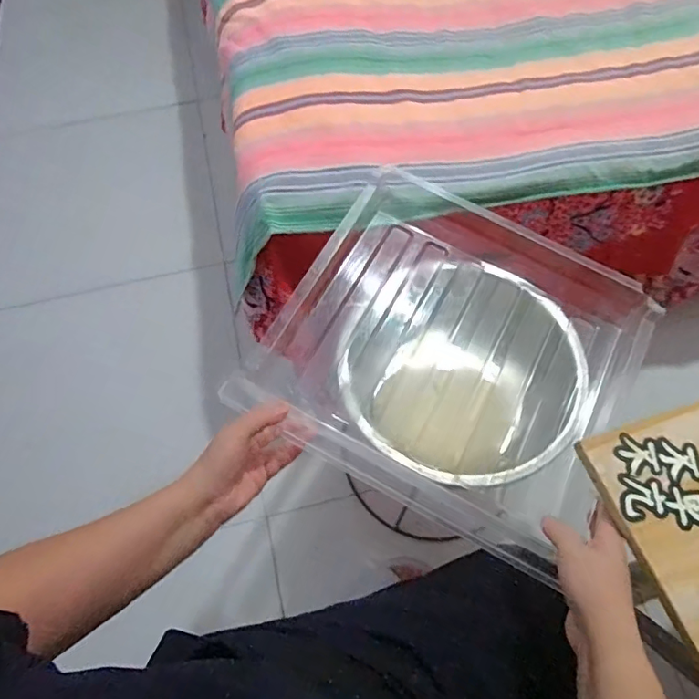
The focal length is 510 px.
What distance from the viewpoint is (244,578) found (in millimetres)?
892

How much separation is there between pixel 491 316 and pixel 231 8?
2.144ft

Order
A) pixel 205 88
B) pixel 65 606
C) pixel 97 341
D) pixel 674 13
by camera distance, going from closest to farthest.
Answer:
pixel 65 606
pixel 674 13
pixel 97 341
pixel 205 88

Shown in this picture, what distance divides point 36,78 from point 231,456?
5.036 feet

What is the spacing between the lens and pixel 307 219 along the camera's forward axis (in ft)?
2.100

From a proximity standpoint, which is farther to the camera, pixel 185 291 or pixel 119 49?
pixel 119 49

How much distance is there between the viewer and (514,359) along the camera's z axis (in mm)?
598

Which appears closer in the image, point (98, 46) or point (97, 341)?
point (97, 341)

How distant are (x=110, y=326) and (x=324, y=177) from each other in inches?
33.17

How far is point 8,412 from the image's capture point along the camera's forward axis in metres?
1.164

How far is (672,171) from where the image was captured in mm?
722

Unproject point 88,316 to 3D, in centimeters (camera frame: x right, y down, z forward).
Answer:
(-63.0, -8.0, 123.5)

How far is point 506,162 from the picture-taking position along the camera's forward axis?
685mm

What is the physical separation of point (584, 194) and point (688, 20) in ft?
1.091

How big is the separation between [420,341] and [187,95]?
1250 mm

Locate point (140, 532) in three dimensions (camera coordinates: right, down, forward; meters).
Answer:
(-0.170, 0.149, 0.415)

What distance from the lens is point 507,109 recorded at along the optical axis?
71.0 centimetres

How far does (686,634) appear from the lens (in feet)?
1.246

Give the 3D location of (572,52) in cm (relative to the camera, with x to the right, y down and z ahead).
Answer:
(32.9, -43.8, 75.4)

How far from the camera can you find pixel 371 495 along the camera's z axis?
3.090 feet

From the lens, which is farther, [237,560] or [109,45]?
[109,45]

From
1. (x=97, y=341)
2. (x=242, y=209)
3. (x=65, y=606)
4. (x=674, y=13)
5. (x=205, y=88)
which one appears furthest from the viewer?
(x=205, y=88)
